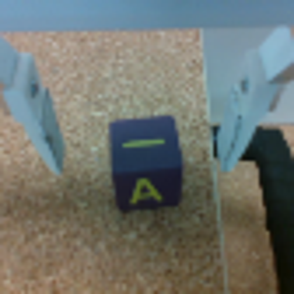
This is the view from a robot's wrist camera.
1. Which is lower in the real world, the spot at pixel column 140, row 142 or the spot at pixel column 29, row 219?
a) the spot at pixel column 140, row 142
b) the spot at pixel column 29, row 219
b
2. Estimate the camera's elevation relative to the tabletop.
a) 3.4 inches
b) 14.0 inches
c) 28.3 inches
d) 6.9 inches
d
